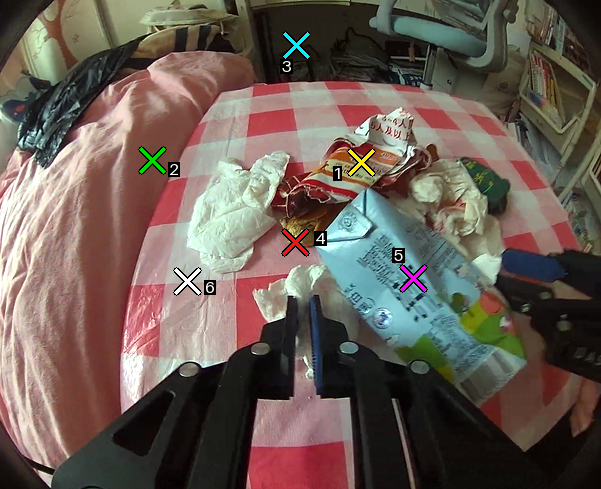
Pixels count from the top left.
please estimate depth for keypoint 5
Roughly 3.6 inches.

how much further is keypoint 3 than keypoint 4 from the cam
Roughly 35.1 inches.

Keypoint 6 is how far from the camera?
Roughly 5.8 inches.

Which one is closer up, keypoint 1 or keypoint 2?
Keypoint 1.

